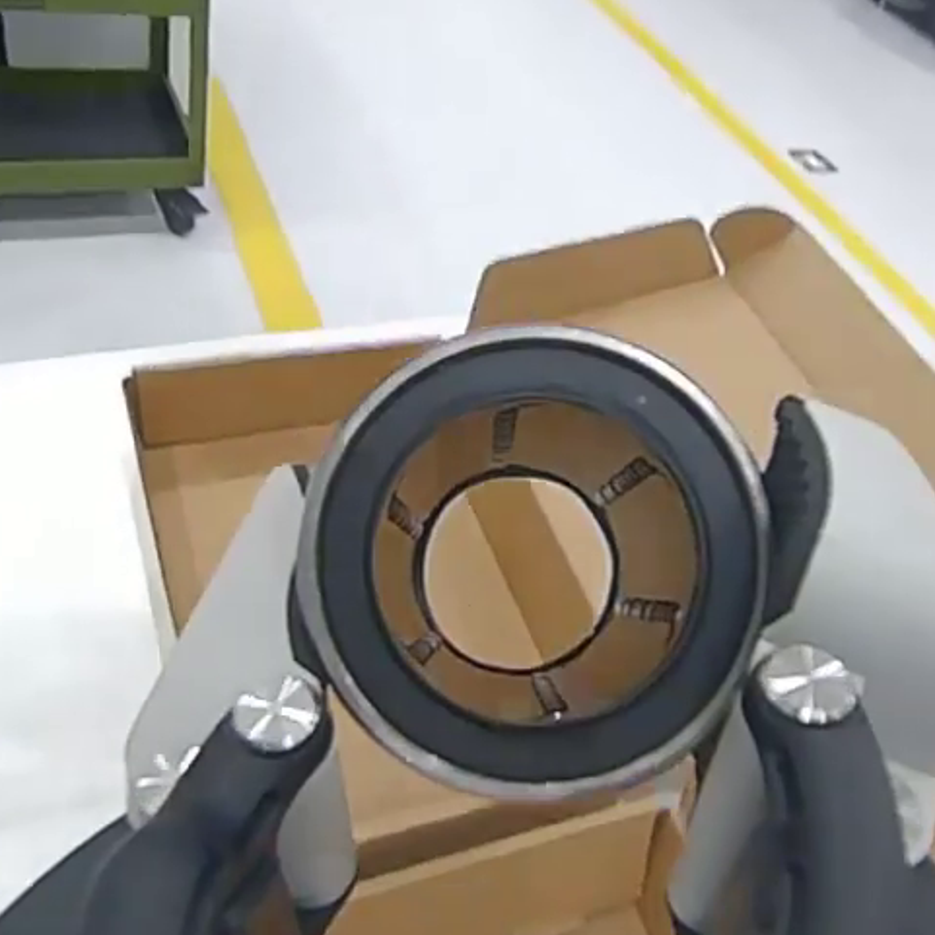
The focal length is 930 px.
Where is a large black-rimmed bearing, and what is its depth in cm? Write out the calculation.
Pixel: (578, 409)
Edges: (298, 563), (766, 563)
Apparent size = 766 - 298 = 468 px
True size ≈ 5.1 cm
Depth = focal length · true size / apparent size = 930 · 5.1 / 468 = 10.1 cm
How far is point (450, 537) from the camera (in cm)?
60.1
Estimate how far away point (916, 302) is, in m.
2.098
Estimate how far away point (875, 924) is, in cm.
6.9
